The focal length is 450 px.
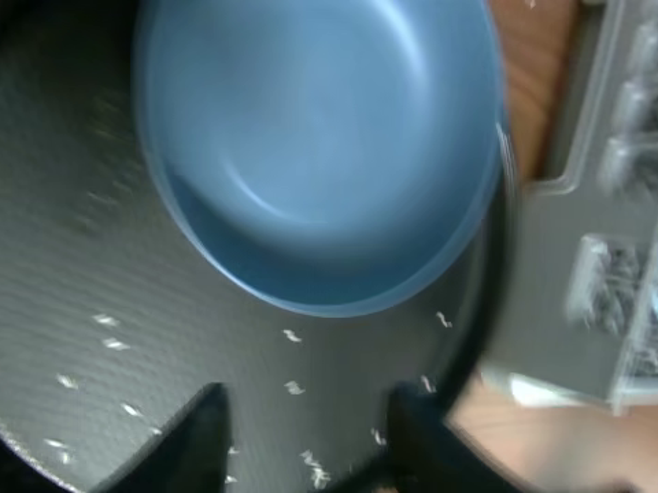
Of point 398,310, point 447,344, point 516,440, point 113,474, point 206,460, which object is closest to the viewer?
point 206,460

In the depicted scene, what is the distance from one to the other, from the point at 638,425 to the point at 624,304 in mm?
359

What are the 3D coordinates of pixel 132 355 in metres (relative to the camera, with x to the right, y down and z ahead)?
(-0.100, 0.056, 0.222)

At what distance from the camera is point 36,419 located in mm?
203

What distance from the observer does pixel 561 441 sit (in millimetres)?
467

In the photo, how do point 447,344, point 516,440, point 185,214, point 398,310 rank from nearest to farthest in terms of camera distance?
point 185,214 < point 398,310 < point 447,344 < point 516,440

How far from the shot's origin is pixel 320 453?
0.296 m

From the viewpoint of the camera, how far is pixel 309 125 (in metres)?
0.252

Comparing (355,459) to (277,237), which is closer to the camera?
(277,237)

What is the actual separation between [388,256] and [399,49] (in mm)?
124

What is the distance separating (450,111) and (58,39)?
0.208 m

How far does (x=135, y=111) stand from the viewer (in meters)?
0.206

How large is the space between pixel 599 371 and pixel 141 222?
11.80 inches

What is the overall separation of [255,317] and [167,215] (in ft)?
0.251

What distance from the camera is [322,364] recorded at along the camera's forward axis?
286 mm

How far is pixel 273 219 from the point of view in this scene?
0.249 meters

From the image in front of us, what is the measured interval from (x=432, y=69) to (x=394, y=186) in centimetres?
7.3

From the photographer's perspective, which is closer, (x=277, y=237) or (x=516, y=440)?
(x=277, y=237)

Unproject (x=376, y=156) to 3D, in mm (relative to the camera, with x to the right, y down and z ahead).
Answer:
(29, -56, 278)

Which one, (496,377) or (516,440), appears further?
(516,440)

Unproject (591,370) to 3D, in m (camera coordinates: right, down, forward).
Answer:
(0.176, 0.083, 0.304)

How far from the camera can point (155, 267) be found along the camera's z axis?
22.2 cm

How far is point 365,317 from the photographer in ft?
0.978
